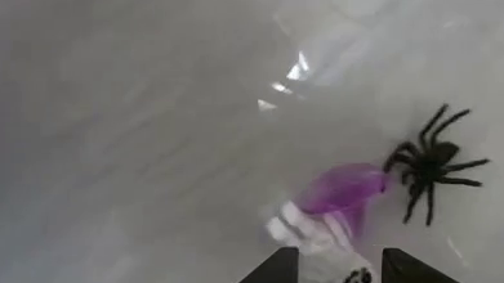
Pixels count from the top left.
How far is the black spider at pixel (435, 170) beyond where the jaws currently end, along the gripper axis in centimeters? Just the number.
1.9

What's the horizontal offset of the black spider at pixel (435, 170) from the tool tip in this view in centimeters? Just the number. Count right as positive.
2.8

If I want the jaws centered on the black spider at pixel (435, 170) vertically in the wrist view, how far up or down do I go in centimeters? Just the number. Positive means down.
-2.1

